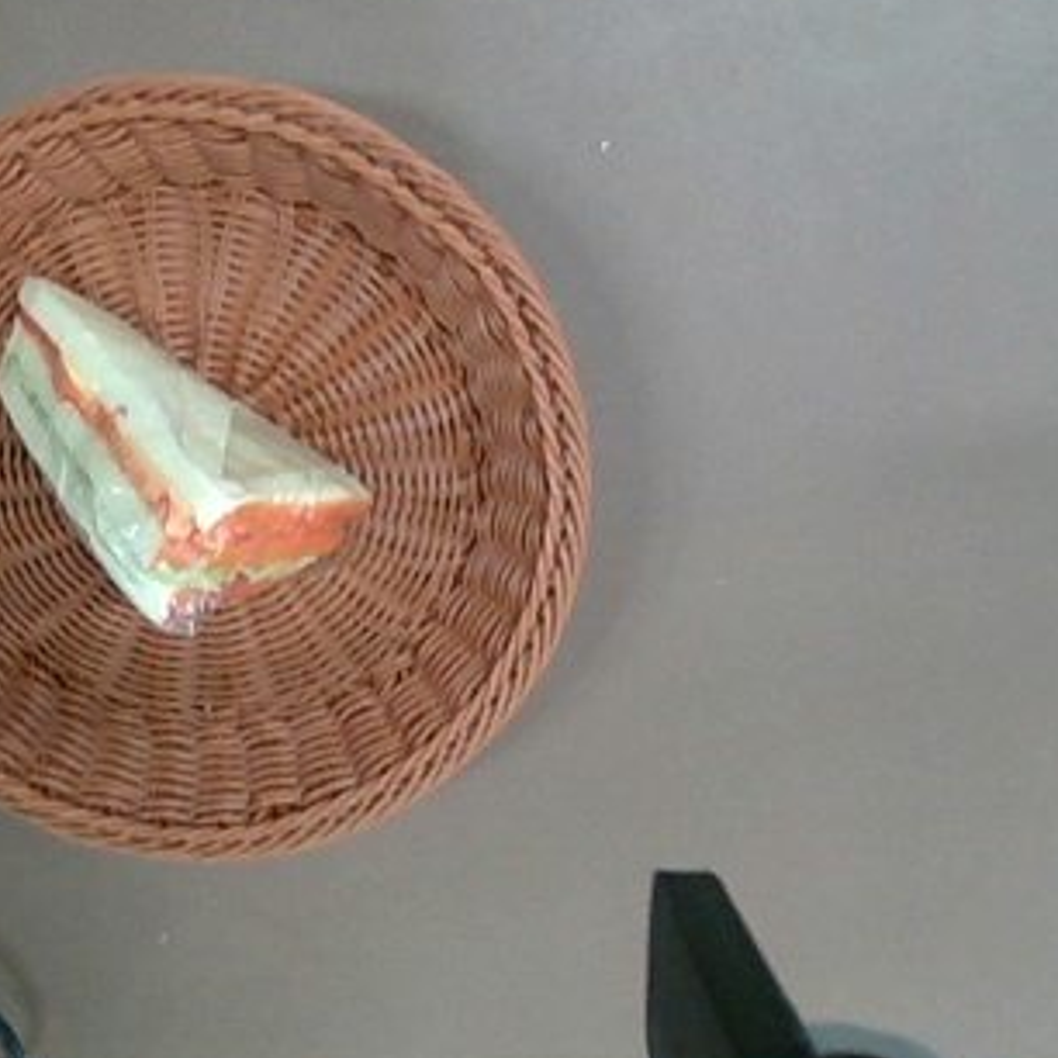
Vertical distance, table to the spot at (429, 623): 1.8 centimeters
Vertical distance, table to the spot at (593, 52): 0.0 centimeters
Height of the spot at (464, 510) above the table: 1.7 centimeters
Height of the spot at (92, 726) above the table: 2.1 centimeters
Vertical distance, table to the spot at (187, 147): 3.4 centimeters
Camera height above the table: 52.7 centimeters
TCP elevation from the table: 37.8 centimeters
